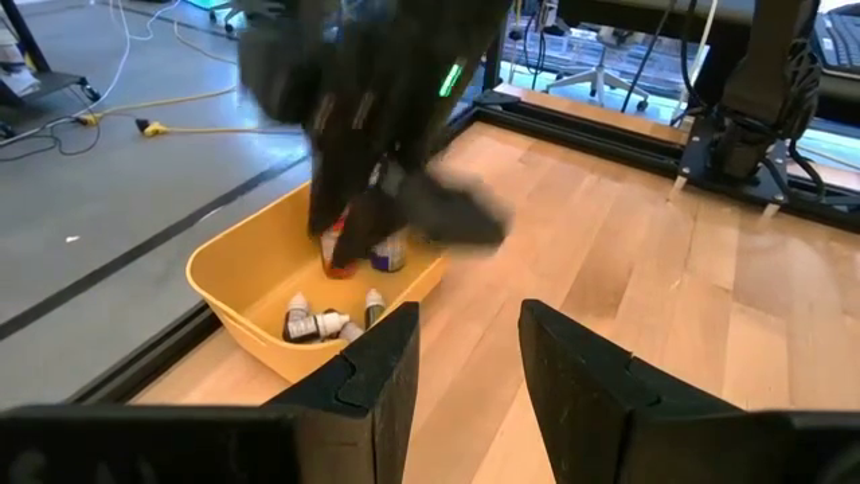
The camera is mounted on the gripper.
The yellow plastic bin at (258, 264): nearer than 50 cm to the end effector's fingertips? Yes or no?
Yes.
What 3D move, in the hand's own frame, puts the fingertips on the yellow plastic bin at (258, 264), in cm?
left 16; down 9; forward 25
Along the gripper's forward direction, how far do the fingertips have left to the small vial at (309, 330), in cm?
21
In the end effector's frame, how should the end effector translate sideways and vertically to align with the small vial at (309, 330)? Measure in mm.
left 111; down 129
